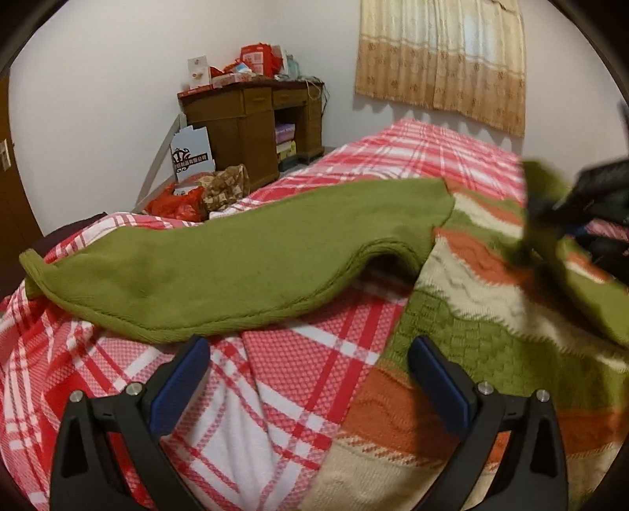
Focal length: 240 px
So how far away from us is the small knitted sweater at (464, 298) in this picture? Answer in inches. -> 4.7 inches.
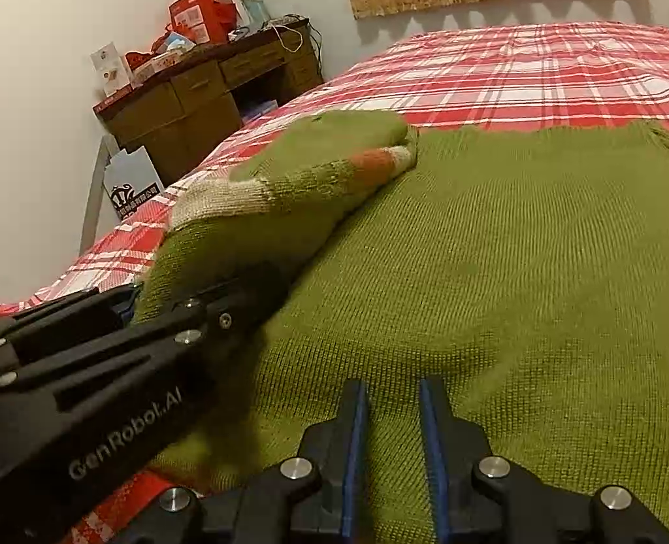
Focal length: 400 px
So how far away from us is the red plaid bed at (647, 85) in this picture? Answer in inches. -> 10.7 inches.
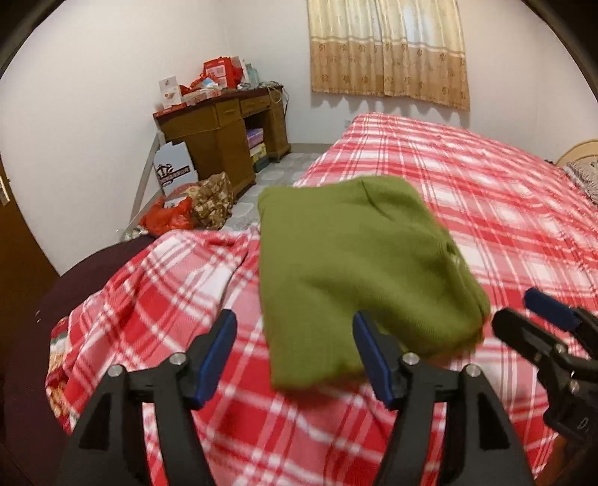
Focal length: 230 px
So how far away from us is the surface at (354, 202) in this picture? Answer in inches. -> 10.3 inches.
